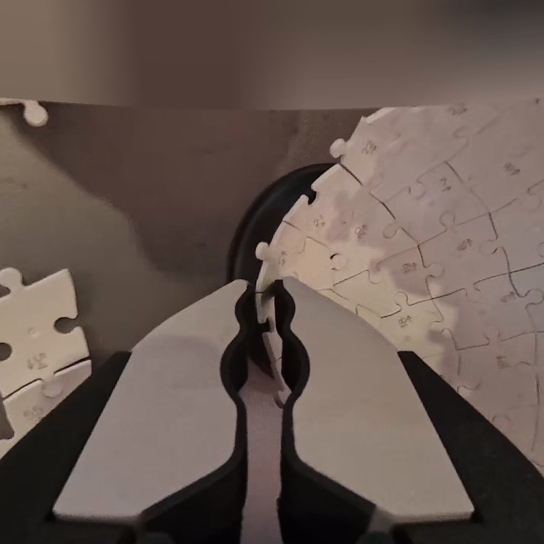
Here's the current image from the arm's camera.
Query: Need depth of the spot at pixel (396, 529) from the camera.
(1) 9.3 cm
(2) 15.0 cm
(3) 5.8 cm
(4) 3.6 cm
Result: (3) 5.8 cm
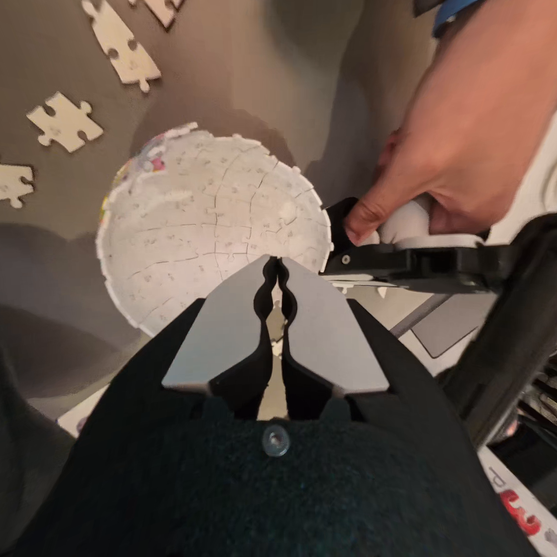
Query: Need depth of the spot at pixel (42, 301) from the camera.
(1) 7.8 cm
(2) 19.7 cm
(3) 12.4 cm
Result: (2) 19.7 cm
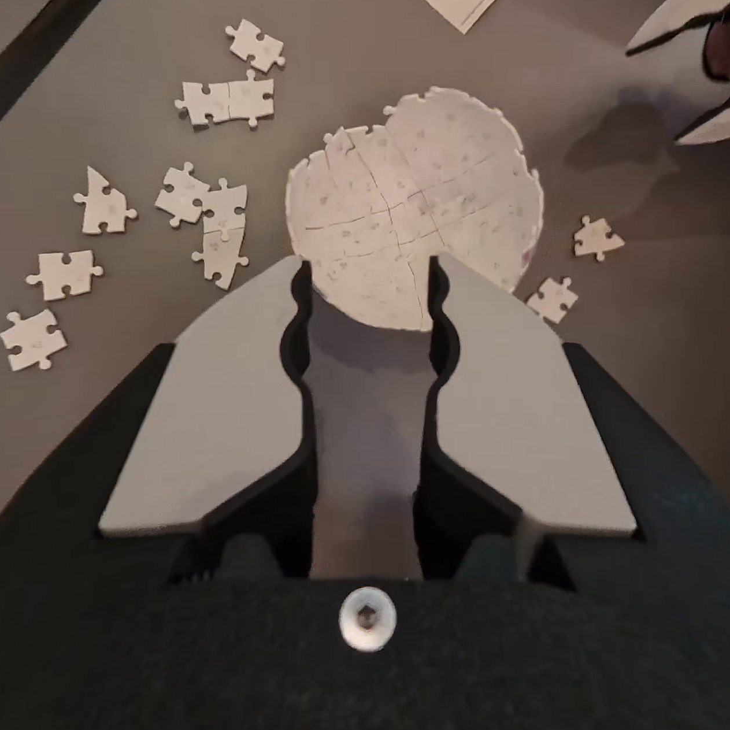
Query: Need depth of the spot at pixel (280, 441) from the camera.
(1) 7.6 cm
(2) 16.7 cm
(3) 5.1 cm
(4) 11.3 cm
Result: (1) 7.6 cm
